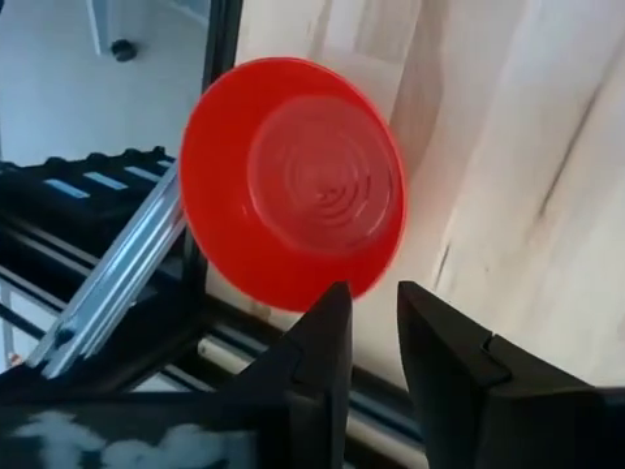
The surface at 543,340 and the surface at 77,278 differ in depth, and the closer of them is the surface at 543,340.
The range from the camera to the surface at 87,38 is 1086 millimetres.
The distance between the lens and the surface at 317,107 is 222 millimetres.
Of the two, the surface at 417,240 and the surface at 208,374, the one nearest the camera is the surface at 417,240.
